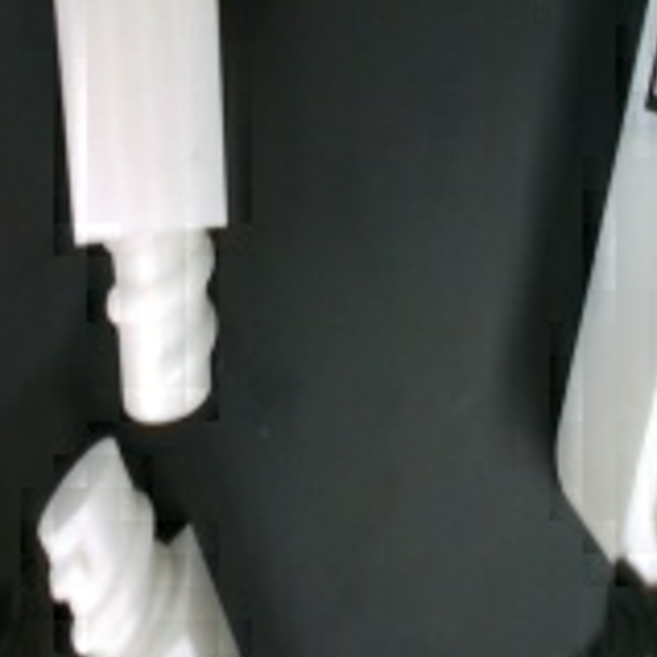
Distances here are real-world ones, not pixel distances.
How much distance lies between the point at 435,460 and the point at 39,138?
113mm

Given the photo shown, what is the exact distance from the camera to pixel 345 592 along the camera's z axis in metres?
0.19

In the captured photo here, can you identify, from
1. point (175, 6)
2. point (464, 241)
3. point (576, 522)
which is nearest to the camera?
point (175, 6)

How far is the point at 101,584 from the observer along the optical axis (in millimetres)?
151

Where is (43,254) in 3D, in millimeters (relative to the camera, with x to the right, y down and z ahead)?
(-69, -10, 155)

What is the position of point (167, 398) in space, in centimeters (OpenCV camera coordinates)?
(-3.5, 0.9, 13.9)

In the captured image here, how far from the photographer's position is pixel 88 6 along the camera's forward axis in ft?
0.40

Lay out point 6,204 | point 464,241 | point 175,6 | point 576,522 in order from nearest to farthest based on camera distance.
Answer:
point 175,6
point 6,204
point 464,241
point 576,522

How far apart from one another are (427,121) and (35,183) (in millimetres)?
97

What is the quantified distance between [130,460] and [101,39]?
0.07 meters

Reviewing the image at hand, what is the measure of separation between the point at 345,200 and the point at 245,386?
3.8cm

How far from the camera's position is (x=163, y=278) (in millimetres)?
134

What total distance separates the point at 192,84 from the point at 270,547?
0.08 m

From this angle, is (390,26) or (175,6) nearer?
(175,6)

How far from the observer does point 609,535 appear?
0.17m

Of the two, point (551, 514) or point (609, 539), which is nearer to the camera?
point (609, 539)

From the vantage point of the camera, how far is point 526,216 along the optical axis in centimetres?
17.6

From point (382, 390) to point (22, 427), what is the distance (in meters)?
0.09

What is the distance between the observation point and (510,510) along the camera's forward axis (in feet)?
0.62

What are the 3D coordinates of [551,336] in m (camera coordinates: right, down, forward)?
(0.061, 0.001, 0.183)

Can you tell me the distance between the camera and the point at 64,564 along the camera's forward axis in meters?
0.15

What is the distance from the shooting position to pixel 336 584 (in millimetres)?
185

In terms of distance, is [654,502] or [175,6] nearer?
[175,6]
